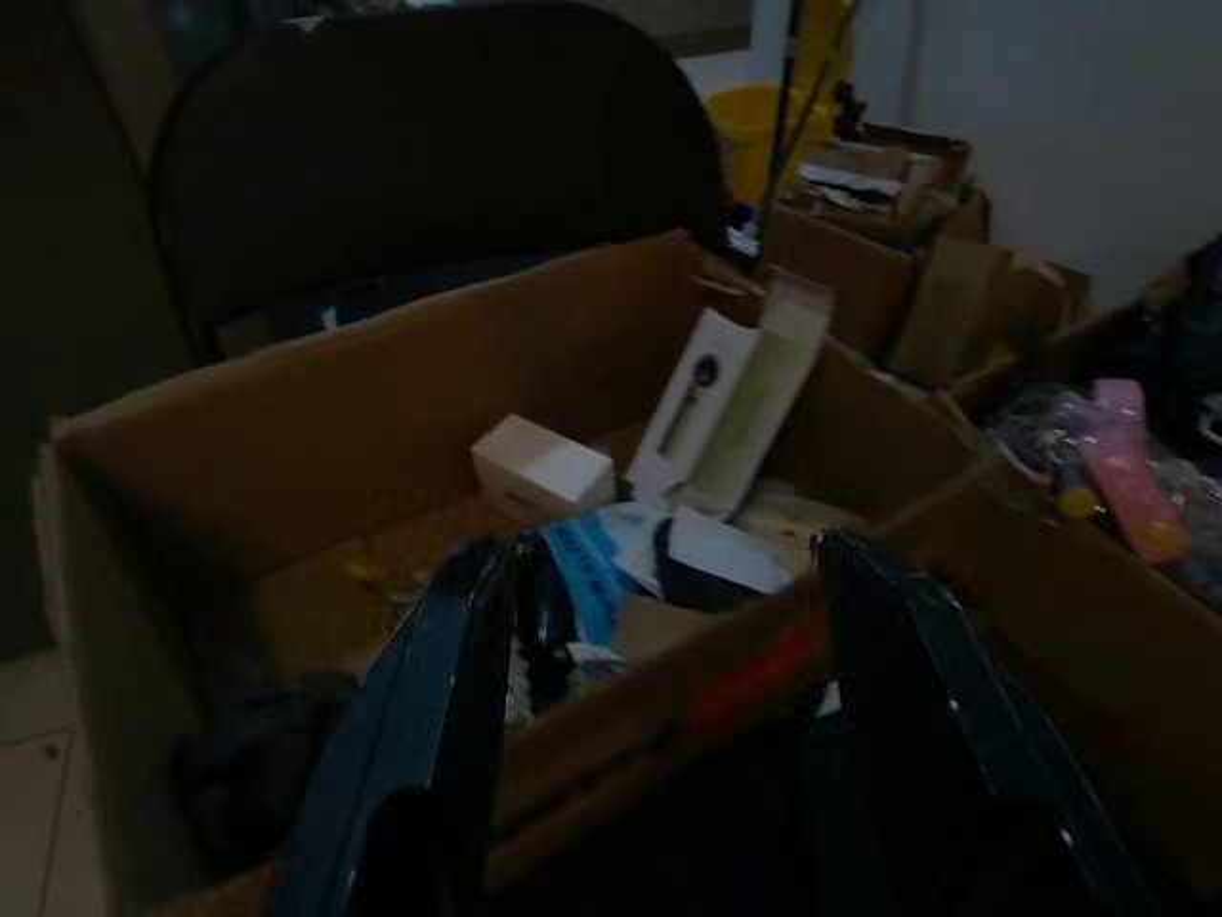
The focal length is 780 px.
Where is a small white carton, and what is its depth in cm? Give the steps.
Position in the image: (547, 470)
Edges: (471, 447), (601, 504)
Apparent size = sqrt((601 - 471)**2 + (504 - 447)**2) = 142 px
Actual size ~ 10.8 cm
Distance from the camera = focal length * actual size / apparent size = 780 * 10.8 / 142 = 59.3 cm
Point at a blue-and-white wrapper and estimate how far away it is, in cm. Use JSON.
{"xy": [594, 575], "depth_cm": 50.2}
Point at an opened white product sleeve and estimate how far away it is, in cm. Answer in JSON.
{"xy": [736, 409], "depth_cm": 52.1}
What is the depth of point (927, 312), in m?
1.084
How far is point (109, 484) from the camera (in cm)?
44.5
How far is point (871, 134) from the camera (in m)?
1.221
